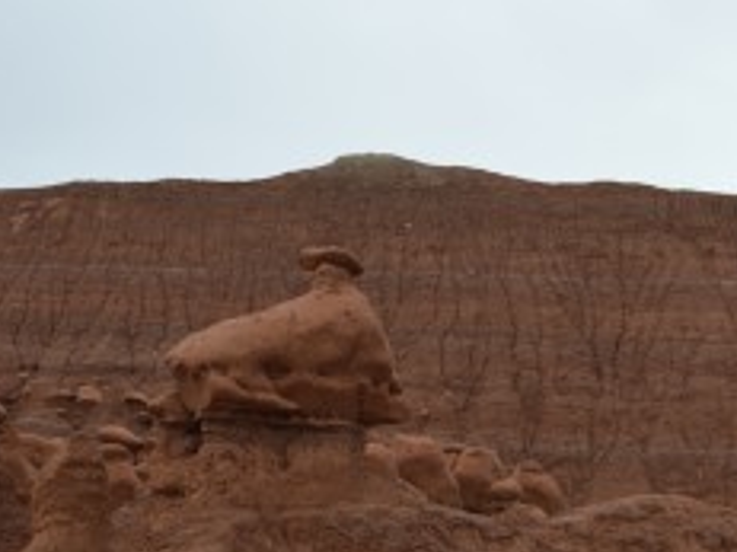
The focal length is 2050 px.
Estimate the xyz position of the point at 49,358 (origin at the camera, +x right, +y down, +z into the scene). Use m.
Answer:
(-9.57, 2.47, 61.08)

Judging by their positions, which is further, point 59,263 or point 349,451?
point 59,263

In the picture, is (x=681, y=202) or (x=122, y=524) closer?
(x=122, y=524)

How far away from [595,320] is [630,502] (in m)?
46.7

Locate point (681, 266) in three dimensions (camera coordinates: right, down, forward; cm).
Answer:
(1041, -28, 7058)

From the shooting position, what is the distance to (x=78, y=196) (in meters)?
71.3

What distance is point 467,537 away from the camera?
19.9m

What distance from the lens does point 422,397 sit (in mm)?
62263

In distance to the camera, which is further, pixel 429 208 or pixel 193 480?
pixel 429 208

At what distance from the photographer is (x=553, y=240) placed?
2832 inches

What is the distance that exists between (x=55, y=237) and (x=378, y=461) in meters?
48.2

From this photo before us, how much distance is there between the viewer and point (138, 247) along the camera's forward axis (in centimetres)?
6849

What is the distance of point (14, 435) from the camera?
26724mm

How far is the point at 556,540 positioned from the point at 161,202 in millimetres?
51928

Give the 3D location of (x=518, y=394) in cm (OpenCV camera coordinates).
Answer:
(455, 363, 6355)

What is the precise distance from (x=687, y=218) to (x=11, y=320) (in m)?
24.5

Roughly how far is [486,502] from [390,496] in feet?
26.7

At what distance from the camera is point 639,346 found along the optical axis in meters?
66.5

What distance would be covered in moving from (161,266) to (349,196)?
27.7 ft

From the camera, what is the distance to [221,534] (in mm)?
19578
